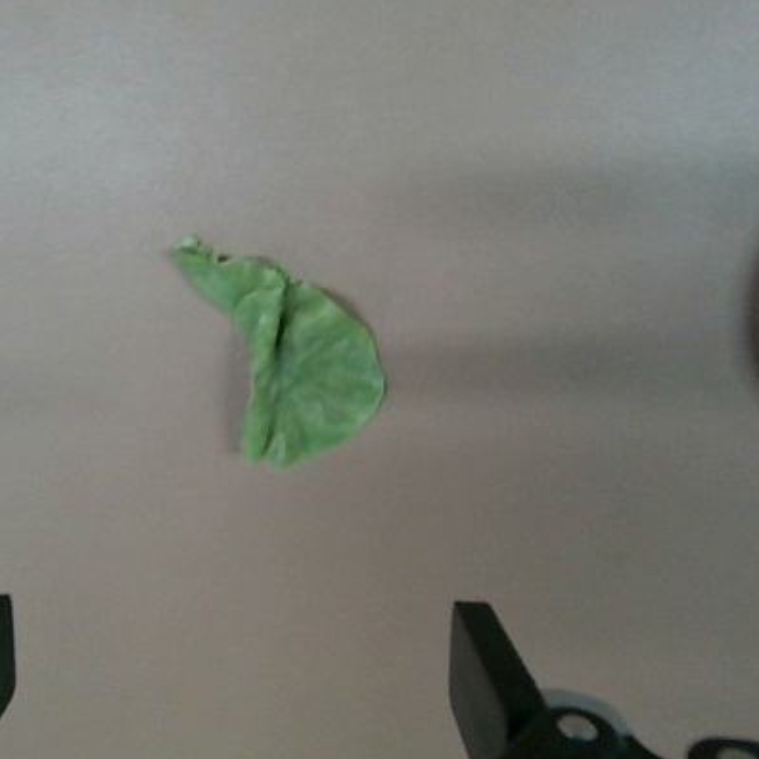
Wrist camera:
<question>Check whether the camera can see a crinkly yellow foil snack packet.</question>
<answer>no</answer>
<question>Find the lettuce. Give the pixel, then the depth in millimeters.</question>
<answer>(301, 367), 429 millimeters</answer>
